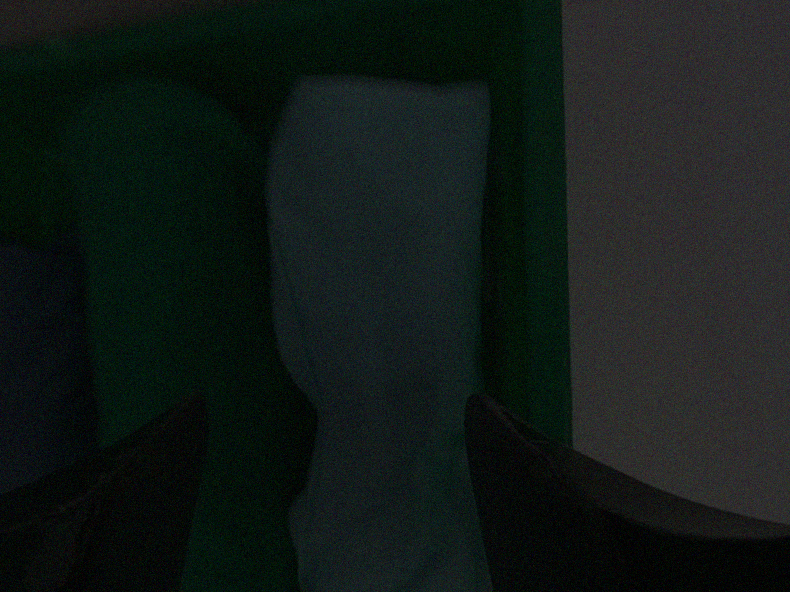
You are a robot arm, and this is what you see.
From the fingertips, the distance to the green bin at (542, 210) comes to 9.1cm.
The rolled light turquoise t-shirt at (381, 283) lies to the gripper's right.
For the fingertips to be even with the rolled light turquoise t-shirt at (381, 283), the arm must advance 4.3cm.
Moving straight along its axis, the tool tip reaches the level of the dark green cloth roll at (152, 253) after 6.5cm.
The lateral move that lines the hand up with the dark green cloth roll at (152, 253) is 6.4cm left.
